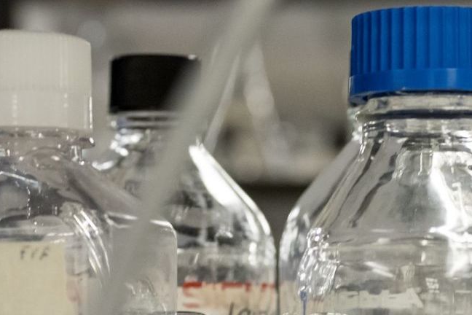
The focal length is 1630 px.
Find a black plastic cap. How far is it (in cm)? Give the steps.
Position in the image: (146, 81)
Opposite edges: (108, 99), (197, 62)
Span in the image = sqrt((197 - 108)^2 + (99 - 62)^2) = 96 px
Physical span: about 3.8 cm
Distance from the camera = focal length * physical span / span in the image = 1630 * 3.8 / 96 = 64.5 cm
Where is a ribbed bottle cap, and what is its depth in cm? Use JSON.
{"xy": [20, 81], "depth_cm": 54.9}
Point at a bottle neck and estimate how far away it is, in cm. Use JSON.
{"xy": [434, 117], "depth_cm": 56.7}
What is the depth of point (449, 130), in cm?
57.4
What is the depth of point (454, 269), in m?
0.566
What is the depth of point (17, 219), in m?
0.552
